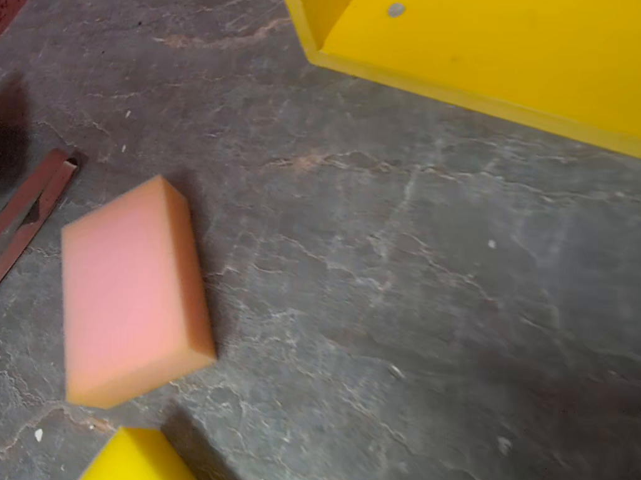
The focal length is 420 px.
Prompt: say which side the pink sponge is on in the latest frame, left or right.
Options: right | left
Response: left

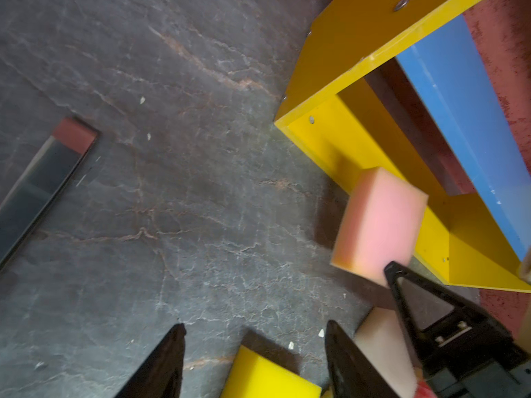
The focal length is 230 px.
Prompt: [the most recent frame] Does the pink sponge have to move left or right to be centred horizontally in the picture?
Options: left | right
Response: left

